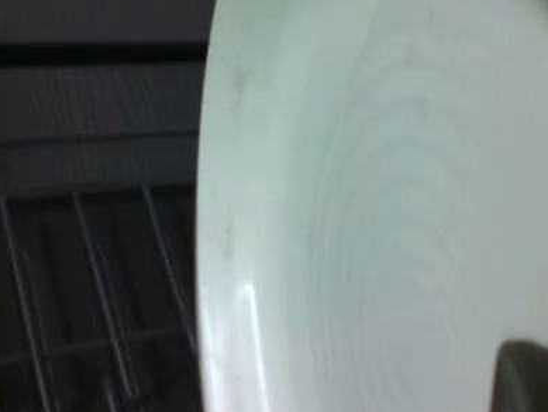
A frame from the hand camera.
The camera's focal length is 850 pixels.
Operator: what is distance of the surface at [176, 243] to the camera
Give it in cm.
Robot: approx. 35.5 cm
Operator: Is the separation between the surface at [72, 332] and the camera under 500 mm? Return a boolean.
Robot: true
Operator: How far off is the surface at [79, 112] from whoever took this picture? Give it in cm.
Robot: approx. 38.6 cm
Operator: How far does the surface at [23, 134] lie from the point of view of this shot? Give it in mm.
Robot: approx. 368 mm
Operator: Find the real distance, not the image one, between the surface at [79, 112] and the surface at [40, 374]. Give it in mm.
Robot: approx. 129 mm
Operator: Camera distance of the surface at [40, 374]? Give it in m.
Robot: approx. 0.306 m
